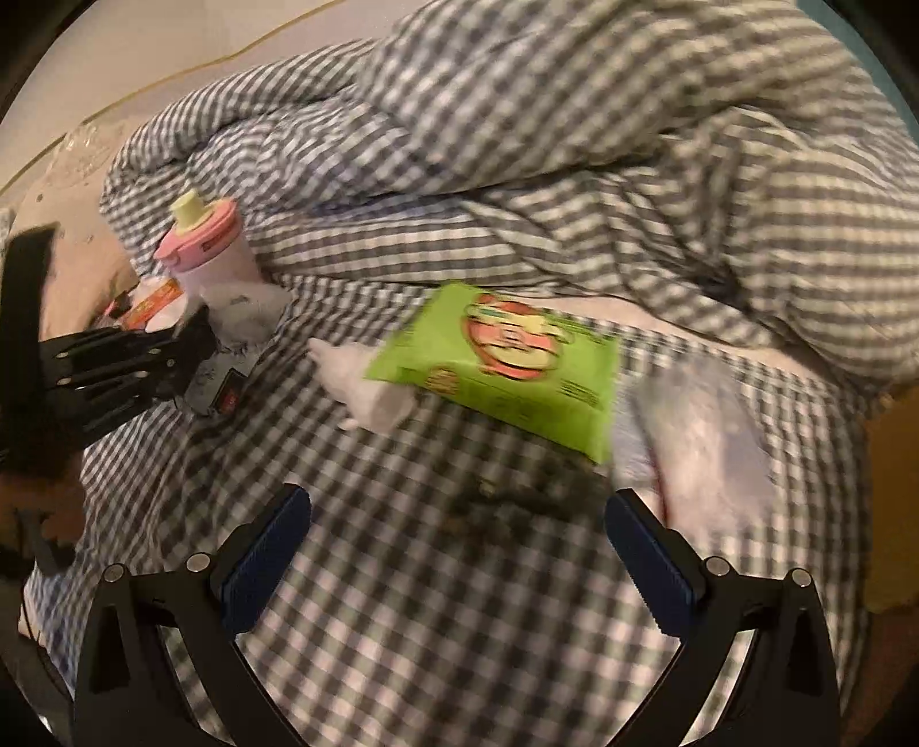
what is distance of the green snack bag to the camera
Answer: 18.7 cm
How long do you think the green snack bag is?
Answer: 12.5 cm
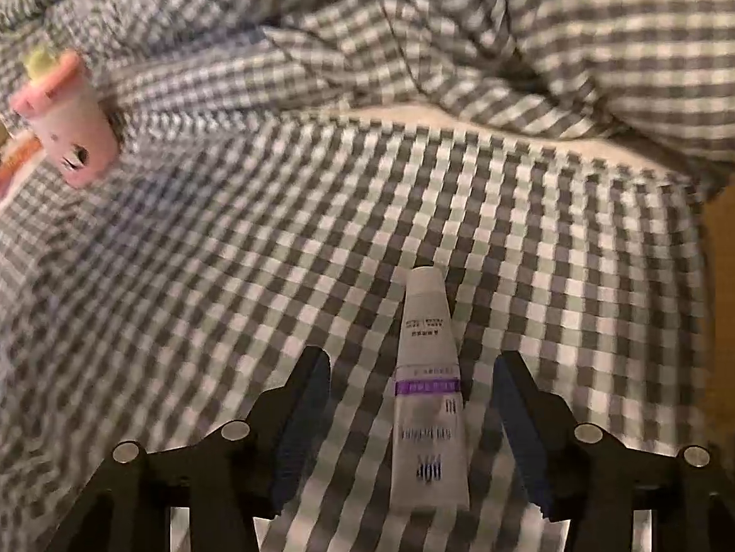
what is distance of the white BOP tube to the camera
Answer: 15.9 cm
